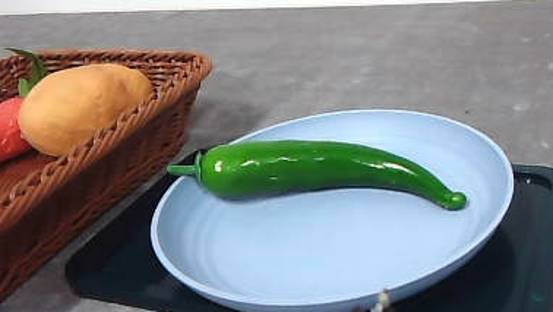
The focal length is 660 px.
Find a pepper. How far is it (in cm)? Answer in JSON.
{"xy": [240, 169], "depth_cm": 39.2}
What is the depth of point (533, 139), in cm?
45.0
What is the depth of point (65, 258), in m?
0.392
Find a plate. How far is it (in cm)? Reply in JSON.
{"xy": [299, 255], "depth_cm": 35.9}
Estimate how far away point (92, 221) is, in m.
0.421
